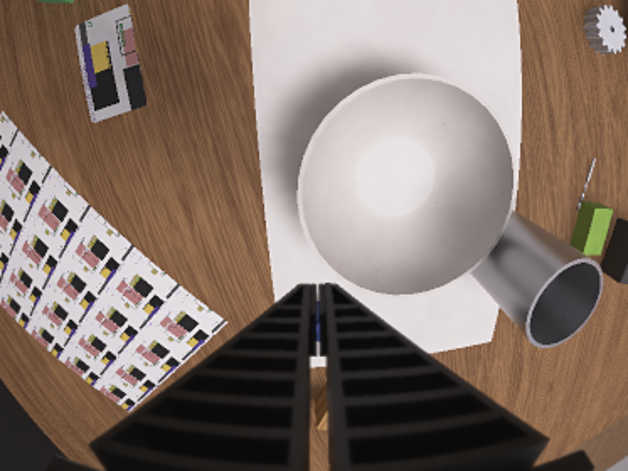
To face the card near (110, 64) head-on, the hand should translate 162 millimeters left and 106 millimeters up.
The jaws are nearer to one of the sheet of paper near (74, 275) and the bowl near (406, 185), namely the bowl.
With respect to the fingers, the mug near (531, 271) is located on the right.
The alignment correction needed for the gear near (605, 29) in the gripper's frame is 264 millimeters right and 157 millimeters up.
